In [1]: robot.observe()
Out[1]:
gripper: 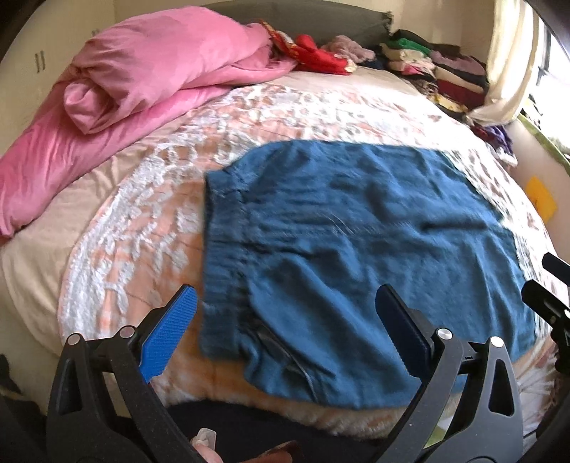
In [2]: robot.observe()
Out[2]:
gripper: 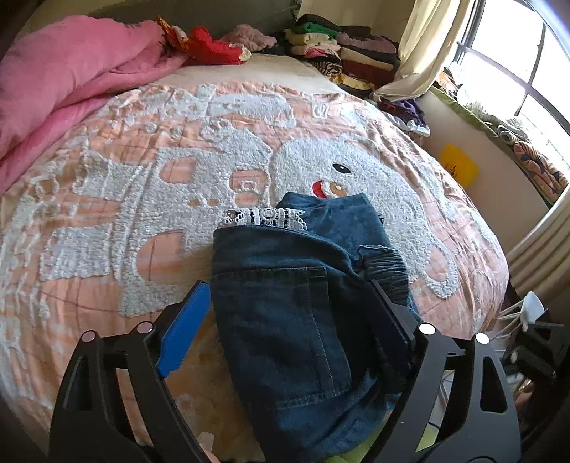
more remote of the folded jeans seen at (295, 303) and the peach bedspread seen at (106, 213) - the peach bedspread
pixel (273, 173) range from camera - 28.2 centimeters
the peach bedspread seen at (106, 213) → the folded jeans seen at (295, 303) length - 22.2 centimeters
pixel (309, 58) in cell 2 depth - 128.0 centimeters
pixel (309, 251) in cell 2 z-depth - 16.2 centimeters
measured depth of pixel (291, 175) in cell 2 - 28.9 centimeters
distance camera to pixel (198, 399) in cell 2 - 12.0 centimeters
